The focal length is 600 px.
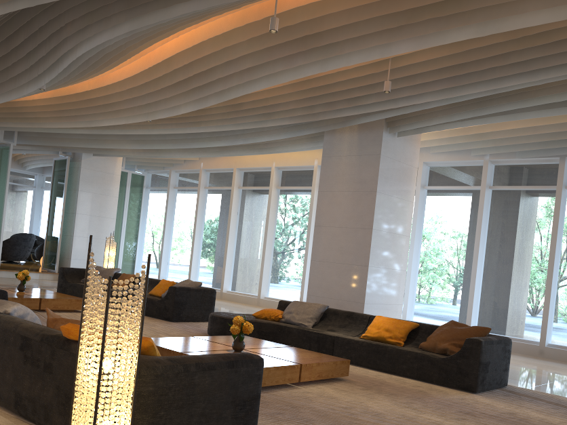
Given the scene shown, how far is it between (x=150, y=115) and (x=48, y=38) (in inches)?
118

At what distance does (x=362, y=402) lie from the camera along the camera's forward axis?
518cm

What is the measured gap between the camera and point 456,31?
606 cm

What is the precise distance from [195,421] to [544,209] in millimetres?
9276

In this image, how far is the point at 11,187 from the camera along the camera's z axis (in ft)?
74.8

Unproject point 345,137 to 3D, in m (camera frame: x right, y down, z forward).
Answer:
(1.09, -1.30, 10.66)

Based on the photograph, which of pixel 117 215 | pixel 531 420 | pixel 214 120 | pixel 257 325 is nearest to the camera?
pixel 531 420

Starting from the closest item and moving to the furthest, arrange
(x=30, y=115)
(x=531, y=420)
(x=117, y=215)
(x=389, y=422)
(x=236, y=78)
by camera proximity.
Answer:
1. (x=389, y=422)
2. (x=531, y=420)
3. (x=236, y=78)
4. (x=30, y=115)
5. (x=117, y=215)

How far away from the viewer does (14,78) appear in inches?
408

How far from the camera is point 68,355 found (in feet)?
11.1

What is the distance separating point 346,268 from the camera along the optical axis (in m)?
10.3

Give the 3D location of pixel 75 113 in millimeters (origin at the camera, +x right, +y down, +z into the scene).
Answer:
(-4197, -1987, 12376)

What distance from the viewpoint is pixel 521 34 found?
6583 millimetres

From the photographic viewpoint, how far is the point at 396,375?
6.78 metres

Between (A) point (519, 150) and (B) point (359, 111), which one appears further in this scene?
(A) point (519, 150)

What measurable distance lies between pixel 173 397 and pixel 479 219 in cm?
935

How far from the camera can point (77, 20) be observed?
24.5 feet

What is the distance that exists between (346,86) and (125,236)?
1117 cm

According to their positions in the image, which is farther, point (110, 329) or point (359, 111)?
point (359, 111)

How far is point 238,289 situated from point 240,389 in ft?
40.4

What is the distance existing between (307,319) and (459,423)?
3.57 metres

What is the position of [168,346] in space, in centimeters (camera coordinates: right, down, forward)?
(-112, 131, 578)

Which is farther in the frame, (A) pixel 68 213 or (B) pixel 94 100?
(A) pixel 68 213
